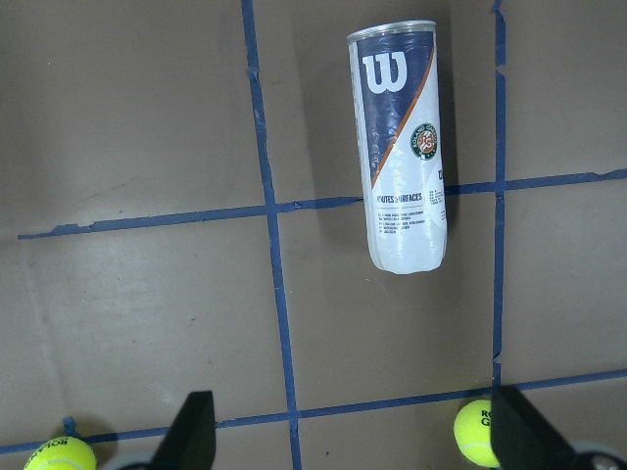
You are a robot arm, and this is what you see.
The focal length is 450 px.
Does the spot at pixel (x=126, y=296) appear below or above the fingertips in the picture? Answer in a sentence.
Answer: In the picture, the spot at pixel (x=126, y=296) is above the fingertips.
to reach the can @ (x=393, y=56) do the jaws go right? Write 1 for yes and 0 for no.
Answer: 1
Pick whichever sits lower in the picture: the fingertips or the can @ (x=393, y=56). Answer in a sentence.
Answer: The fingertips are lower in the picture.
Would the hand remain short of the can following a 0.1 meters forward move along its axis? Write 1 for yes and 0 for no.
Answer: 1
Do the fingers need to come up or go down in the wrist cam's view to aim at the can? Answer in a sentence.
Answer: It has to go up to point at the can.
